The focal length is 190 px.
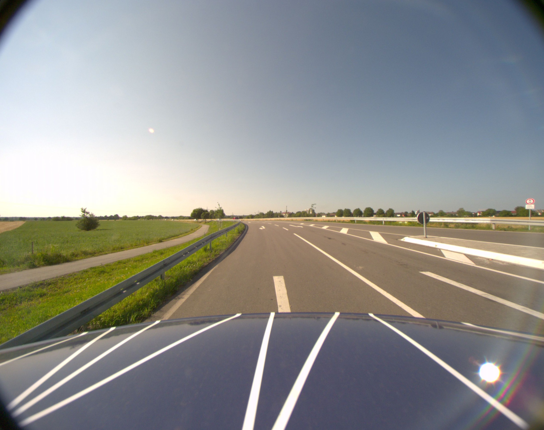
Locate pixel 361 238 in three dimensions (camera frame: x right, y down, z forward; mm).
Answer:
(5365, 1279, 11572)

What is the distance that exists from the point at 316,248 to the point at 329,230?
26.2 ft

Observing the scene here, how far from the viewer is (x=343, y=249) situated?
850cm

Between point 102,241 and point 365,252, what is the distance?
26.5 m

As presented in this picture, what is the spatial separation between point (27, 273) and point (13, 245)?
18.0m

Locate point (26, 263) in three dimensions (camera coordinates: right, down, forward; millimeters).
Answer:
(-12316, 2325, 9544)

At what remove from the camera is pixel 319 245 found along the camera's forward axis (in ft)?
32.1

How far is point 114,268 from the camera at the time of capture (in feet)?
30.6

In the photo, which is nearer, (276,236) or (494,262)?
(494,262)

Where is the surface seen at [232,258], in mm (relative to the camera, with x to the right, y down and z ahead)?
(-1594, 1632, 7488)

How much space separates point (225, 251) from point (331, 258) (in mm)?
4770

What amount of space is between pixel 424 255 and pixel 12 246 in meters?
31.9

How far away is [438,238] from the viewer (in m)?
10.3

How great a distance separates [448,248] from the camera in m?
7.28

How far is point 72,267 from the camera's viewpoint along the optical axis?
9.92 meters

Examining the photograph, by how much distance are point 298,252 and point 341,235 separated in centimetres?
605

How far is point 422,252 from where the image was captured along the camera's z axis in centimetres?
740

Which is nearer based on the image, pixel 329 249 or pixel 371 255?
pixel 371 255

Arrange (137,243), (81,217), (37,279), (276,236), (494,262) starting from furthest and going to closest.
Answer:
1. (81,217)
2. (137,243)
3. (276,236)
4. (37,279)
5. (494,262)

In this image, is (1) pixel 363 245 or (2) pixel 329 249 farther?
(1) pixel 363 245

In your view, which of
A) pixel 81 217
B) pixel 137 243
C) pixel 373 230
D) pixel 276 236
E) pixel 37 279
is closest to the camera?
pixel 37 279

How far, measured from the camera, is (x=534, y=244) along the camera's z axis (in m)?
8.00

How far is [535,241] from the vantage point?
28.4 feet
